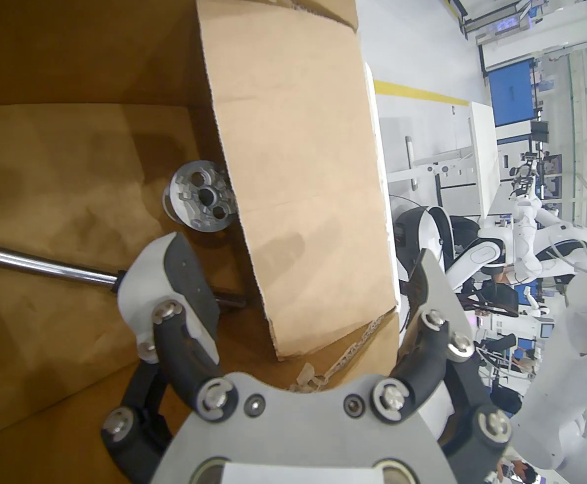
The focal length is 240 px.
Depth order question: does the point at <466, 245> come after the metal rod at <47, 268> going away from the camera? yes
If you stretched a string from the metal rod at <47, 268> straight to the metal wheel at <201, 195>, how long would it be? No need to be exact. About 12 cm, straight-line.
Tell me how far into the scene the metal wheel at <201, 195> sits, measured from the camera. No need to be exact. Depth: 20 cm.
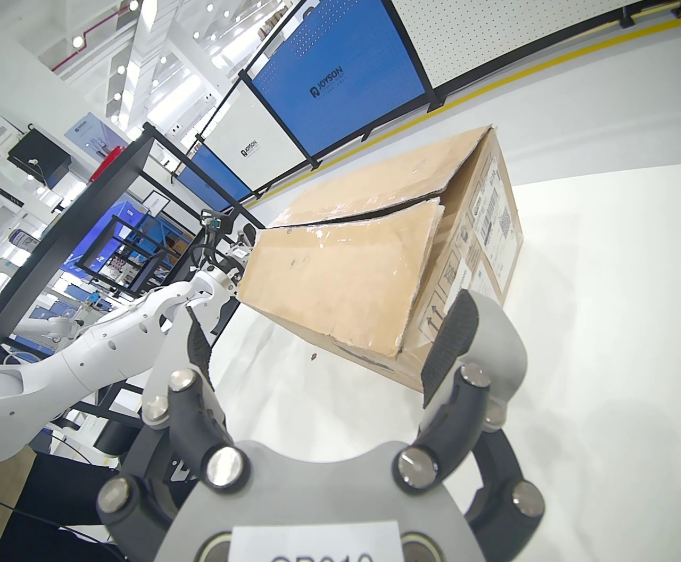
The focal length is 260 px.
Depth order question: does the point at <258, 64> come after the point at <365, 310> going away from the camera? yes
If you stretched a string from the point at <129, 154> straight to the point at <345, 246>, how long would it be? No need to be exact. About 84 cm, straight-line.
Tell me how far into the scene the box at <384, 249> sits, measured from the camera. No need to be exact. Depth: 21 cm.
